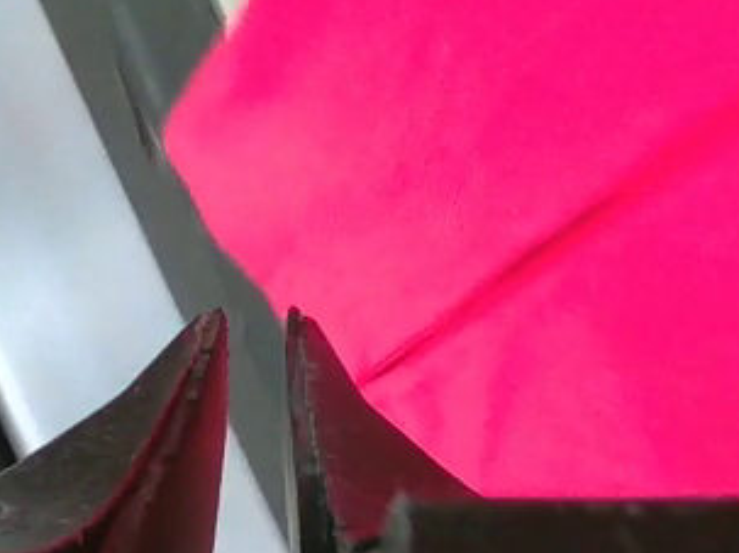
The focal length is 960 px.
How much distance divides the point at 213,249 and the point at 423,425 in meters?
0.11

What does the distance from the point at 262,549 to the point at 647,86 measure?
326mm

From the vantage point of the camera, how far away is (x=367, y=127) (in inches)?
10.34

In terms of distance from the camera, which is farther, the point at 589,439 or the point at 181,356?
the point at 589,439

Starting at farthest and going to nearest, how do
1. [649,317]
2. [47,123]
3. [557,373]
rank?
1. [47,123]
2. [557,373]
3. [649,317]

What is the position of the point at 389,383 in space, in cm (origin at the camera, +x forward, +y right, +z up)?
(30.5, 0.5, -3.3)

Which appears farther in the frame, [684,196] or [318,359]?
[684,196]

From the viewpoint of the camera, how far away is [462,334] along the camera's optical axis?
0.27 meters

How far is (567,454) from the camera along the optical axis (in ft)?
0.83

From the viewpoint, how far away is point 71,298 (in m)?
0.50

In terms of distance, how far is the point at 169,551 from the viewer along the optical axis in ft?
0.29

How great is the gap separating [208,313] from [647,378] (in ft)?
0.68

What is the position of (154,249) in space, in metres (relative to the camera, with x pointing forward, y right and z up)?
(0.406, -0.093, 0.012)

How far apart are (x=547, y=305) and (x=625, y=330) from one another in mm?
22

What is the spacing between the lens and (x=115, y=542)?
67 millimetres

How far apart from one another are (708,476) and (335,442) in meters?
0.15

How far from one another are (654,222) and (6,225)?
0.44 m

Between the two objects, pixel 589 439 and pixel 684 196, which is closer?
pixel 684 196

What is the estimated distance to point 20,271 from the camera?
55.2cm

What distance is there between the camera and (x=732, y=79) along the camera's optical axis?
0.17m

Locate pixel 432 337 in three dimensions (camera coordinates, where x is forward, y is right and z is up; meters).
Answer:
(0.278, 0.017, -0.017)

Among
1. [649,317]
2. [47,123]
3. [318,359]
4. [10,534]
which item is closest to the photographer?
[10,534]

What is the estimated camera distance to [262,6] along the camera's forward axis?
0.28m
